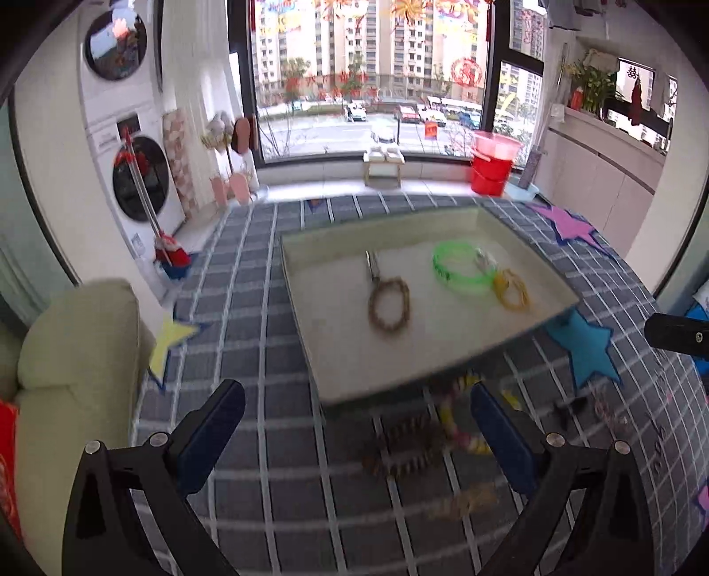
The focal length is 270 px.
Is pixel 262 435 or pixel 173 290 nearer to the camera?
pixel 262 435

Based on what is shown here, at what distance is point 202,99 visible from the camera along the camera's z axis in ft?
3.845

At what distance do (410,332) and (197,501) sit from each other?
0.749 feet

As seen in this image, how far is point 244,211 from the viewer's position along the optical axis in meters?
0.411

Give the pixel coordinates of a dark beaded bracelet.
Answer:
(401,457)

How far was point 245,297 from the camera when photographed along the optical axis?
0.276 meters

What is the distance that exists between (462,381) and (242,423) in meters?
0.175

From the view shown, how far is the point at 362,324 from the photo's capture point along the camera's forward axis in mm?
247

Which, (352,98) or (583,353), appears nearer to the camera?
(583,353)

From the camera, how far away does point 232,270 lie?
307mm

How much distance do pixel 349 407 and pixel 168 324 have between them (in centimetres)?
21.9

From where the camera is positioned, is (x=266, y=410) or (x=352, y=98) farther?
(x=352, y=98)

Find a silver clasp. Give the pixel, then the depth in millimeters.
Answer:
(371, 266), 299 millimeters

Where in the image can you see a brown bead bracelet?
[390,306]

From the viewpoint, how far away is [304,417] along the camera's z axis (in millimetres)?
189

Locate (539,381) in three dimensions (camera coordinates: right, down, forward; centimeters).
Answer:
(16.6, 7.1, 20.1)

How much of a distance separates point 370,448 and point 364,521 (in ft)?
0.178

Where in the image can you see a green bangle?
(461, 268)

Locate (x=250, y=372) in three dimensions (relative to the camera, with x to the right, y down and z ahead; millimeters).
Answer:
(-91, 59, 214)

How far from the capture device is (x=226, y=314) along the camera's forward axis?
25.9 cm

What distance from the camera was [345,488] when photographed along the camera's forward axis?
152 millimetres
